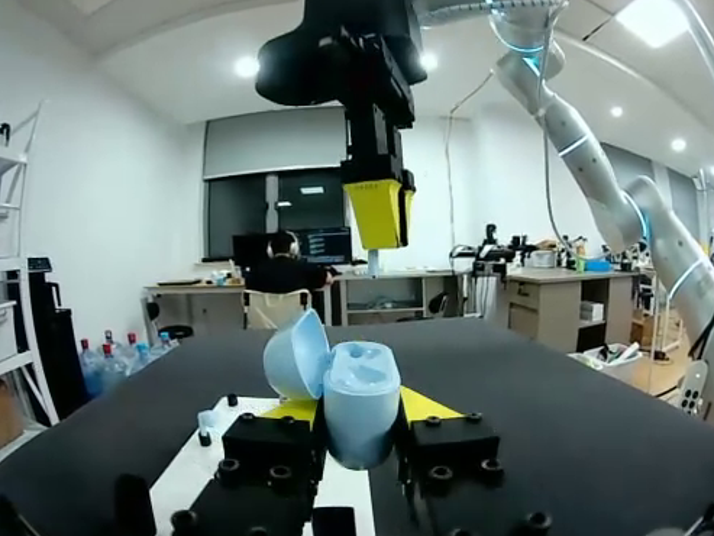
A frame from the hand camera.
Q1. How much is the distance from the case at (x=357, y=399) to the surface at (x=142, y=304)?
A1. 280 cm

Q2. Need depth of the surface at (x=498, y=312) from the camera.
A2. 206 cm

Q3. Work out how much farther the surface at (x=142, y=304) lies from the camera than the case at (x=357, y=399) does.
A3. 207 cm

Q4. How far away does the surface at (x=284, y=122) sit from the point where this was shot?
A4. 295 cm

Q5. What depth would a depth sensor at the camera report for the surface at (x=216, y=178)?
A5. 300 cm

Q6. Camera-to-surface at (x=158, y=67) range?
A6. 166 cm

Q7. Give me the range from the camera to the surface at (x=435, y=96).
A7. 263 cm

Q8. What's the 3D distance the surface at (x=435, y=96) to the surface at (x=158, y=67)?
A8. 256 cm

